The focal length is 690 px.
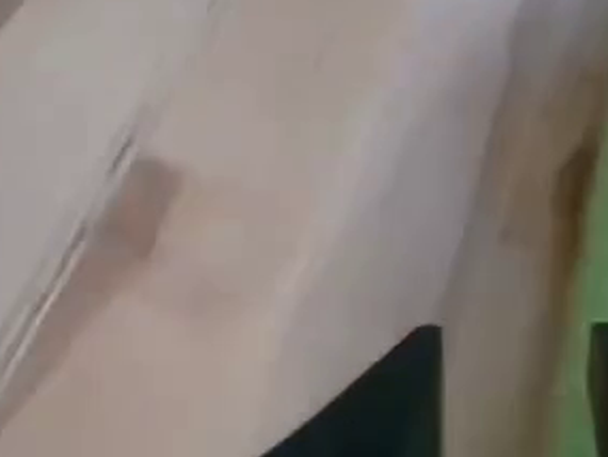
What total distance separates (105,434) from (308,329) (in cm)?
4.7

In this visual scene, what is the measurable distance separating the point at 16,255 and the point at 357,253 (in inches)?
2.97

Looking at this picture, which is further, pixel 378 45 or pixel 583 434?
pixel 378 45

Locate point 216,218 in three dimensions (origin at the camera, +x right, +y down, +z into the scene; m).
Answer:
(-0.020, -0.002, 0.174)

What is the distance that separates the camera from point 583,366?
16.0 centimetres

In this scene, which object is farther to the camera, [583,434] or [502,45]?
[502,45]

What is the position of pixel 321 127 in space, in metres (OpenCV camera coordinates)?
(0.005, -0.027, 0.186)

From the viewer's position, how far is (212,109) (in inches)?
7.28

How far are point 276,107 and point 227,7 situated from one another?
0.109 feet

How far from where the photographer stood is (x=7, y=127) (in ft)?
0.59

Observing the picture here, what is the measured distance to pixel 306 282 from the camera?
16.9 centimetres

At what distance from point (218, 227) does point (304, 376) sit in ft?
0.14

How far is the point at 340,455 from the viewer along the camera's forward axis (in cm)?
6.5

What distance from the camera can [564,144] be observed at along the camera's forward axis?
19.0 centimetres

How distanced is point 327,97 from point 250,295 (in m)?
0.06

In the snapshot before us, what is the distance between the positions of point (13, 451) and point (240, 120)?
0.09m

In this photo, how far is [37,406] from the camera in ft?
0.51

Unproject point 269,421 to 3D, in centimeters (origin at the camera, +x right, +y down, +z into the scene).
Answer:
(-0.7, 4.3, 15.7)

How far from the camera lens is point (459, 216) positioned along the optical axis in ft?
0.59

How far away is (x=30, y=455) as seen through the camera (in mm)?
152
